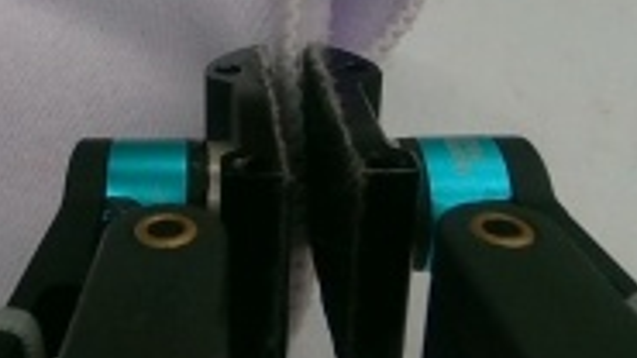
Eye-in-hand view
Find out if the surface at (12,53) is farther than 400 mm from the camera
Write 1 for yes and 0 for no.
0
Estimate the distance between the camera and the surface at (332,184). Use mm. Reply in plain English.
The surface at (332,184) has a depth from the camera of 87 mm.
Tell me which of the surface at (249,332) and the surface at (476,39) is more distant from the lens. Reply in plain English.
Between the surface at (249,332) and the surface at (476,39), the more distant from the lens is the surface at (476,39).
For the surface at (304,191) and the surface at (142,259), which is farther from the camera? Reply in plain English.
Between the surface at (304,191) and the surface at (142,259), the one lying at greater depth is the surface at (304,191).
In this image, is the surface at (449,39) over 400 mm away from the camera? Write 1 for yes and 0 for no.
0
